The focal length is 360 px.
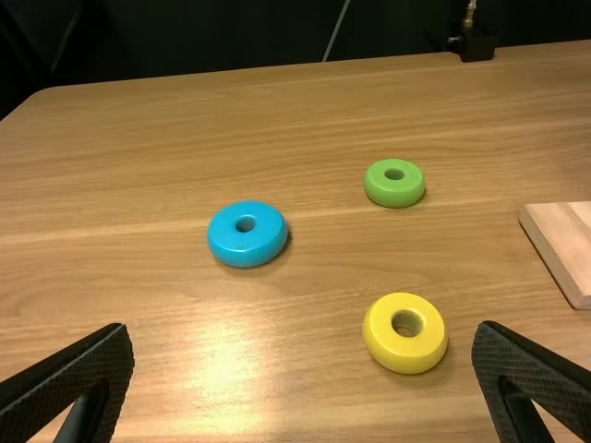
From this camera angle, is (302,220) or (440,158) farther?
(440,158)

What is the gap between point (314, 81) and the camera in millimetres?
515

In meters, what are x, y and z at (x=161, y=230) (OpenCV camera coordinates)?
(-0.119, 0.009, 0.312)

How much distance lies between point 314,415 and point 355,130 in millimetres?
303

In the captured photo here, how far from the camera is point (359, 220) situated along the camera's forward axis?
0.993 ft

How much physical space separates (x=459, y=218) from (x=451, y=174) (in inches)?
2.34

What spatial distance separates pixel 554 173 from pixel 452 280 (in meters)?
0.171

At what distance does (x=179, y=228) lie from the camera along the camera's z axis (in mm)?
311

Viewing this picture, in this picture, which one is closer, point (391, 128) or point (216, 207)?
point (216, 207)

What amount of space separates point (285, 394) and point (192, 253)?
0.136 metres

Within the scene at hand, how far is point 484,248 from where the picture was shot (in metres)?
0.270

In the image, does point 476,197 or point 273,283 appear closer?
point 273,283

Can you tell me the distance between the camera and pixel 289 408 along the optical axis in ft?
0.649

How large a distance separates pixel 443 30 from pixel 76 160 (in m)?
0.581

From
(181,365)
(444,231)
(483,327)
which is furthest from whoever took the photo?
(444,231)

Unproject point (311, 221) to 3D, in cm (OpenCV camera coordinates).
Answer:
(1.1, 0.2, 30.5)

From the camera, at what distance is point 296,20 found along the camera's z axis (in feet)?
1.882

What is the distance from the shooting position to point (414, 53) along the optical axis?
0.616 m

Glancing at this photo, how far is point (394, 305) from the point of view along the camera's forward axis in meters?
0.218

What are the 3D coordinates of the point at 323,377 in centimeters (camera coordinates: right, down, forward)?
(1.5, 9.1, 20.9)

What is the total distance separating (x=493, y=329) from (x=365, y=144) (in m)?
0.329

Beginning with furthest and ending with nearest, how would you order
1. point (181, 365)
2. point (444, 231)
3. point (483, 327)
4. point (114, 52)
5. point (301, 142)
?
point (114, 52), point (301, 142), point (444, 231), point (181, 365), point (483, 327)

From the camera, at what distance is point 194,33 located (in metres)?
0.578
